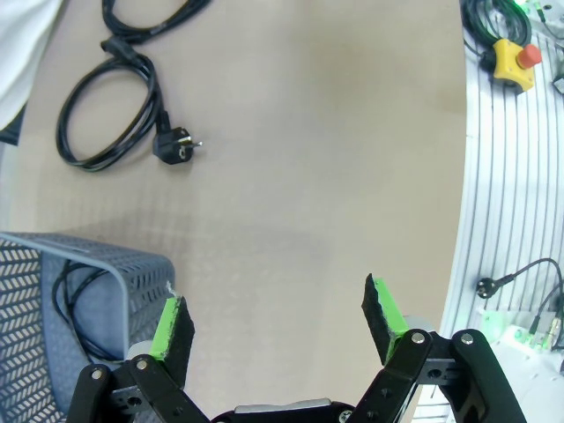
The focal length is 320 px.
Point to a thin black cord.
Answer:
(61, 295)

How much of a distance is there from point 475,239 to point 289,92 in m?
0.383

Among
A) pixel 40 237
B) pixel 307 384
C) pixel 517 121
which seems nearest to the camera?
pixel 40 237

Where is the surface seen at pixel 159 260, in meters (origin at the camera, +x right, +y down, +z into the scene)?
(-0.126, 0.045, 0.309)

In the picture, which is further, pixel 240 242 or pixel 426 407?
pixel 426 407

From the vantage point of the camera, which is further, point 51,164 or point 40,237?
point 51,164

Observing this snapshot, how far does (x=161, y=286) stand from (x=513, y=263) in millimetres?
558

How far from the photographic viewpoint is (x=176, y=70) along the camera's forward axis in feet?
1.101

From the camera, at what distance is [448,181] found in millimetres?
326

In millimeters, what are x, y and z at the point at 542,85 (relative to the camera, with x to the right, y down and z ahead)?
(530, -265, 455)

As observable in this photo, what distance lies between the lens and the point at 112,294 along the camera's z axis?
0.335 m

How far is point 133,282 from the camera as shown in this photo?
23.1 centimetres

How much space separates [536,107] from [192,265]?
662 millimetres

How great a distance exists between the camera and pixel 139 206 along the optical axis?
33.8 centimetres

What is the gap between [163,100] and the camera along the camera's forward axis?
1.100 feet

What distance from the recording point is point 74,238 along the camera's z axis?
324 millimetres

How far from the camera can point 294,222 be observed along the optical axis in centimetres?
33.2

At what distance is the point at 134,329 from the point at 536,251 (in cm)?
63.6
